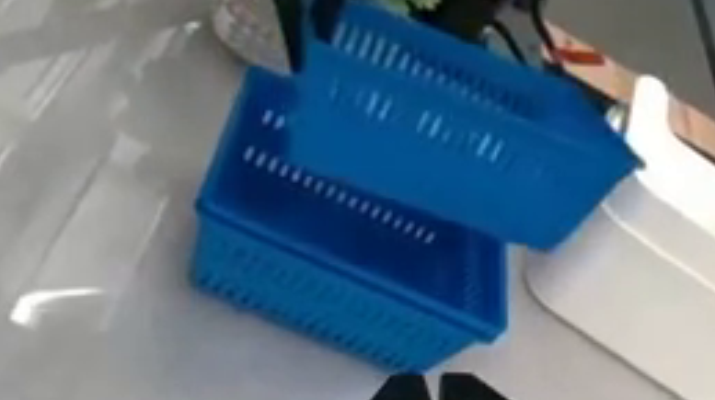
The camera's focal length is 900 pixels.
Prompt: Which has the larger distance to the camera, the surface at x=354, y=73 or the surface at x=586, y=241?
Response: the surface at x=586, y=241

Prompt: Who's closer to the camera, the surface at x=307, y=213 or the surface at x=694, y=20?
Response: the surface at x=307, y=213

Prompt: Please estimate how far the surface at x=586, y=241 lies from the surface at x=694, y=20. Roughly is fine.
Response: 3.20 metres

